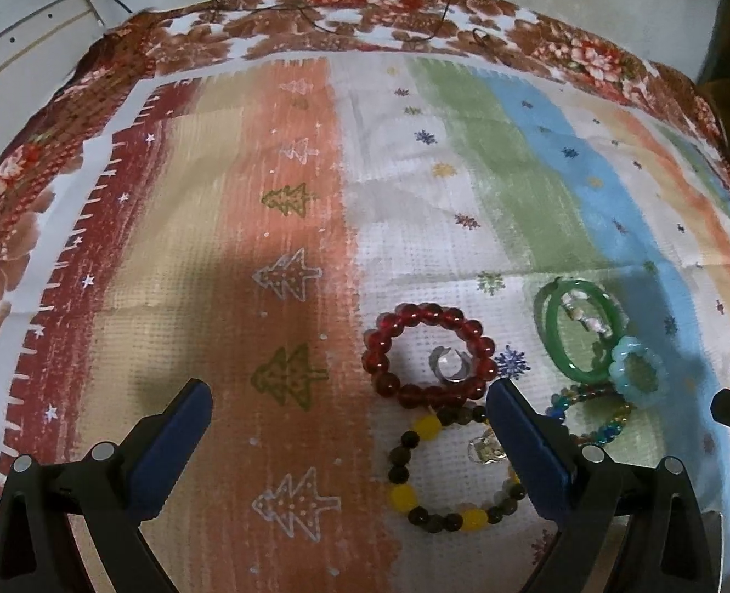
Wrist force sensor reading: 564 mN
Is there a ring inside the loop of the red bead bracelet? Yes, a silver-coloured ring is lying inside it.
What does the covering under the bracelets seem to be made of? Woven fabric
Distance from camera to the surface at column 101, row 140 minus distance to the surface at column 395, row 239: what is it? [cm] 5.2
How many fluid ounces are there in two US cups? There are 16 US fluid ounces in two US cups.
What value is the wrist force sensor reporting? 564 mN
Estimate the camera's range to the surface at column 446, row 351. [cm] 19.1
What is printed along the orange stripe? It has a row of Christmas tree outlines, some white and some green.
